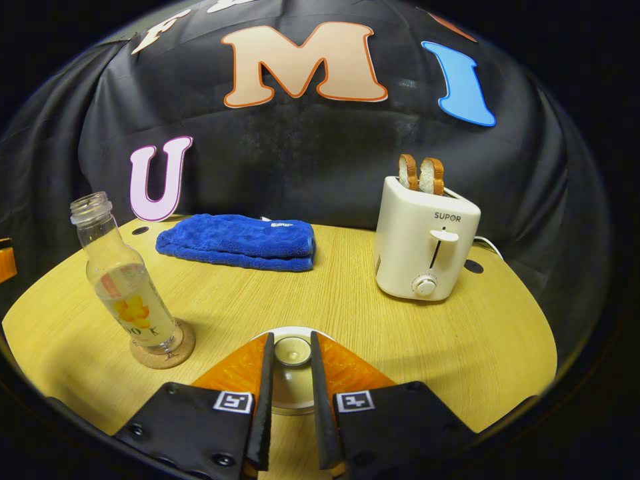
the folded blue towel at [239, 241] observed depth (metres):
0.384
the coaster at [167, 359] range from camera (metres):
0.153
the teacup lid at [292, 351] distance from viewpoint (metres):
0.124
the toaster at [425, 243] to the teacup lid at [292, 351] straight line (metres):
0.209
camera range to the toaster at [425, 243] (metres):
0.246
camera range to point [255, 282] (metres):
0.322
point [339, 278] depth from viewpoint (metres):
0.347
